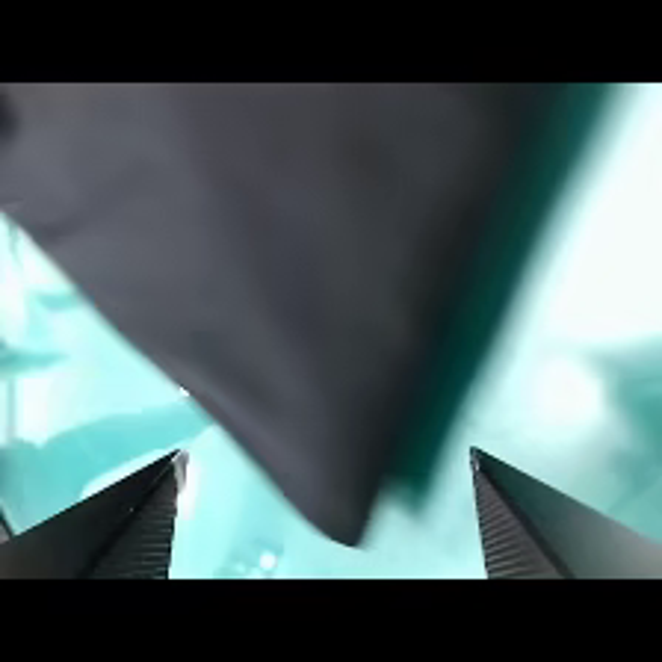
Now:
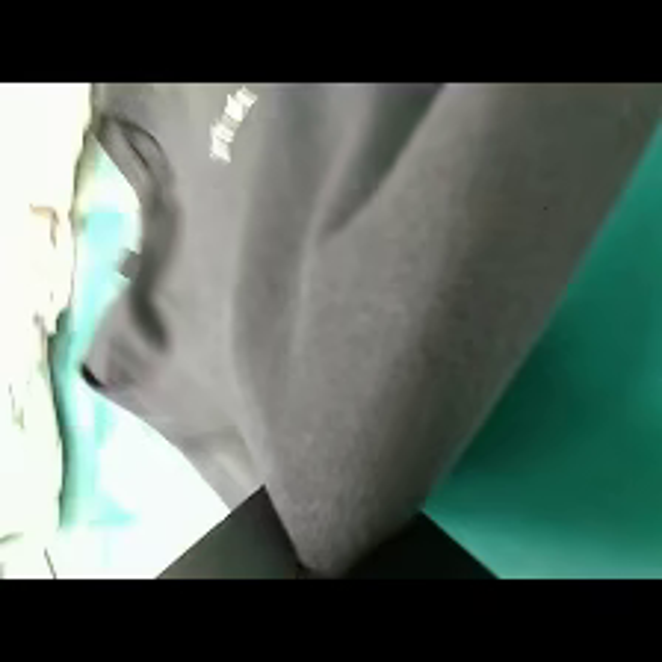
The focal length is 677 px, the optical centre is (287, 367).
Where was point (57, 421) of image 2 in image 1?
out of view
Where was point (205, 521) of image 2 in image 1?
[96, 337]
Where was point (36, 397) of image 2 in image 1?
out of view
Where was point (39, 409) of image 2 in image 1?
out of view
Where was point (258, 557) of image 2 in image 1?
on the gripper
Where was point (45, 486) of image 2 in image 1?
out of view
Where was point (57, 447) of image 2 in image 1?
out of view
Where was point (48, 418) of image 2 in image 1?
out of view
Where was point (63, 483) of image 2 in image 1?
out of view
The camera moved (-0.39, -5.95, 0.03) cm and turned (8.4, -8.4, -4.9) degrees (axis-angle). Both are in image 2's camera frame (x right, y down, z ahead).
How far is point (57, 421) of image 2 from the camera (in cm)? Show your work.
Same point in image 1: out of view, so can't triangulate
Depth ≈ 58.6 cm
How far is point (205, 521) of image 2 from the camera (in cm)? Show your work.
Same point in image 1: (96, 337)
Lens distortion: small
With the camera's turn undone = (96, 337) rotated by (-8.4, 8.4, 4.9) degrees = (198, 424)
Parallax in y = 424 − 521 = -97 px
Pixels from centre = 424 − 367 = 57 px
Depth = (focal length × move down − pixels from centre × move ahead) ÷ parallax = (677 × (-5.95) − 57 × 0.03) ÷ (-97) = (-4028.15 − 1.71) ÷ (-97) = -4029.86 ÷ (-97) = 41.5 cm
